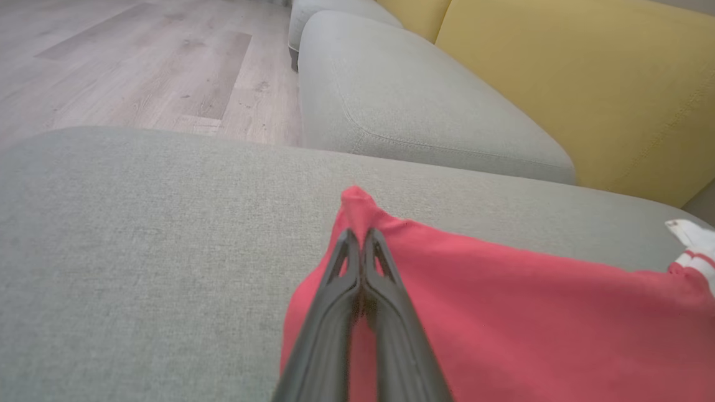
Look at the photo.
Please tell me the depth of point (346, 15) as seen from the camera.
roughly 1203 mm
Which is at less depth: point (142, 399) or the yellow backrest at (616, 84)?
point (142, 399)
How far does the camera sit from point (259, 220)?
roughly 235 mm
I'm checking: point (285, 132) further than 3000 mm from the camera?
no
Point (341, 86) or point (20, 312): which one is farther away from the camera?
point (341, 86)
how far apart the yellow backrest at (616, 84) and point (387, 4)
roughly 1863 mm
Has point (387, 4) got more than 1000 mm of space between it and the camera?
yes
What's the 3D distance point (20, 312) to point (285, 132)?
roughly 1032 mm
